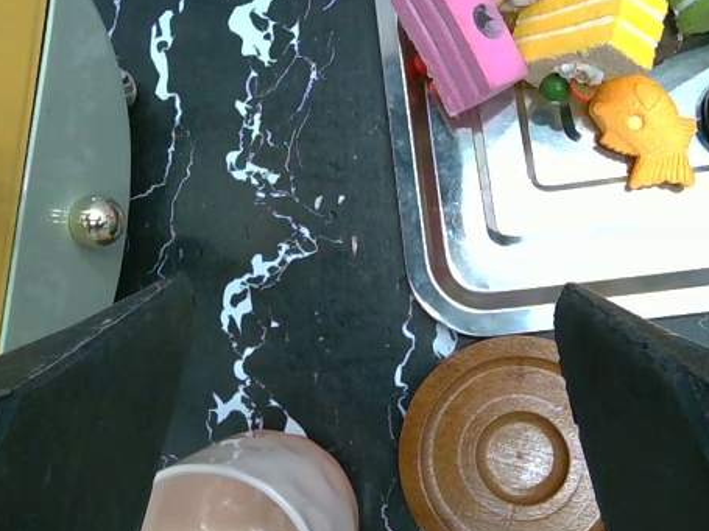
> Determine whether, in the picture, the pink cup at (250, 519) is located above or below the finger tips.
Below.
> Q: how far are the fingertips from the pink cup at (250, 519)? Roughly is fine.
8 inches.
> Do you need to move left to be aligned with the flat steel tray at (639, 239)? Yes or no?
No.
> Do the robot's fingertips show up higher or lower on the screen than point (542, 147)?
Lower.
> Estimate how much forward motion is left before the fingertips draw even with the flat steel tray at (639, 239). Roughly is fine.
4 inches.
